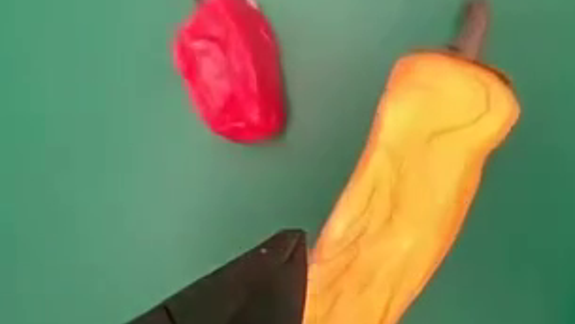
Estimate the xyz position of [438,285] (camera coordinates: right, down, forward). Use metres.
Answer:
(0.046, 0.038, 0.183)

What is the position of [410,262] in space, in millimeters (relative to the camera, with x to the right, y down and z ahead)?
(33, 27, 158)

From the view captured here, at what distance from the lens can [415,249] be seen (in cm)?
15.7

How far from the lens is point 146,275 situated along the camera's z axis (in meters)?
0.192

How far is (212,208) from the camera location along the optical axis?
0.617ft

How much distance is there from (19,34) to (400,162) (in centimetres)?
12.0

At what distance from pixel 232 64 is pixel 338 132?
0.124ft

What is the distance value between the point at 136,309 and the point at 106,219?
29 millimetres

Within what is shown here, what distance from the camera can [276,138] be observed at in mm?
184

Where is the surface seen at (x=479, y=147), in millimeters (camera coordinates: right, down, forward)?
(48, -4, 148)

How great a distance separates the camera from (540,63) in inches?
6.88

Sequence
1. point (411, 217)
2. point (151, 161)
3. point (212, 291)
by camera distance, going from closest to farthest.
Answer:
point (212, 291) → point (411, 217) → point (151, 161)

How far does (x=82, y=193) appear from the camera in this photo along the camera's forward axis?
0.192 metres

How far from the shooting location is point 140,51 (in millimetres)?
187

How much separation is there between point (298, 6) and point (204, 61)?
0.033 meters

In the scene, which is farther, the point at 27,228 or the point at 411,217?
the point at 27,228

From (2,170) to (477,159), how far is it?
0.464ft

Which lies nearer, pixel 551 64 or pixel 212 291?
pixel 212 291

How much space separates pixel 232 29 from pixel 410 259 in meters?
0.077

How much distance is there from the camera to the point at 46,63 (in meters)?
0.193

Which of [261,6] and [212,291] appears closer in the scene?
[212,291]

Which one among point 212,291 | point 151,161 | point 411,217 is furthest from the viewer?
point 151,161

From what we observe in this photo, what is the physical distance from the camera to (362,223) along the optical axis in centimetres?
16.0
